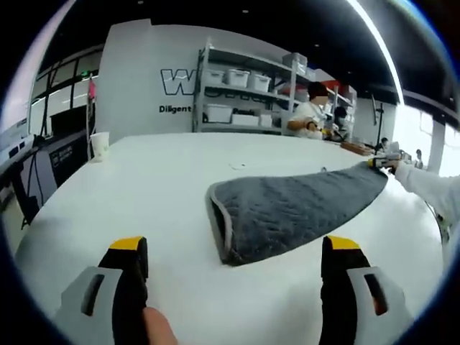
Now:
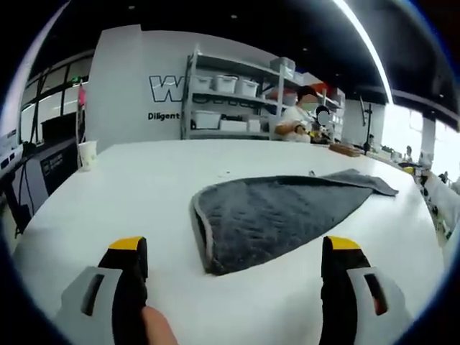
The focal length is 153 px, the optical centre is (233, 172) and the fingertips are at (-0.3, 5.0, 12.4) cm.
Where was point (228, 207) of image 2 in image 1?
[245, 198]
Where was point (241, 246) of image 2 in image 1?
[258, 237]
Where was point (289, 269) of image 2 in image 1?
[303, 261]
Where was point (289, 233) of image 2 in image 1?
[304, 227]
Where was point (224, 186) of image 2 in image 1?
[240, 177]
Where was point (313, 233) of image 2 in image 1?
[327, 228]
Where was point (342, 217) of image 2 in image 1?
[354, 213]
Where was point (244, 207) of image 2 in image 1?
[260, 199]
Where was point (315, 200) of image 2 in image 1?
[329, 195]
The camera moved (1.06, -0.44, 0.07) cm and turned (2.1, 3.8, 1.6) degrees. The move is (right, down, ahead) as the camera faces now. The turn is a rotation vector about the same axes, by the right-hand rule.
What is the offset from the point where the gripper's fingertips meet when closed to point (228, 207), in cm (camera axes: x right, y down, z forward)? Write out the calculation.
Match in image 1: (245, 198)
Lens distortion: small
With the camera's turn undone = (245, 198) rotated by (-2.1, -3.8, -1.6) degrees = (236, 204)
Disparity in x = 236 - 228 = 8 px, too small to triangulate
Depth by eye ≈ 22.7 cm
Right of the camera ≈ -0.6 cm
Down from the camera ≈ 5.3 cm
Offset = (right, down, depth) - fingertips = (-0.6, 5.3, 22.7) - (-0.3, 5.0, 12.4) = (-0.3, 0.3, 10.3) cm
Would the fingertips close on that exact spot? no
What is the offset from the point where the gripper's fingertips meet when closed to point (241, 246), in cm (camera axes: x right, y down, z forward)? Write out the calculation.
Match in image 1: (258, 237)
Lens distortion: small
With the camera's turn undone = (258, 237) rotated by (-2.1, -3.8, -1.6) degrees = (250, 243)
Disparity in x = 250 - 241 = 9 px, too small to triangulate
Depth by eye ≈ 15.5 cm
Right of the camera ≈ 1.0 cm
Down from the camera ≈ 8.2 cm
Offset = (right, down, depth) - fingertips = (1.0, 8.2, 15.5) - (-0.3, 5.0, 12.4) = (1.3, 3.2, 3.1) cm
Would the fingertips close on that exact spot? no
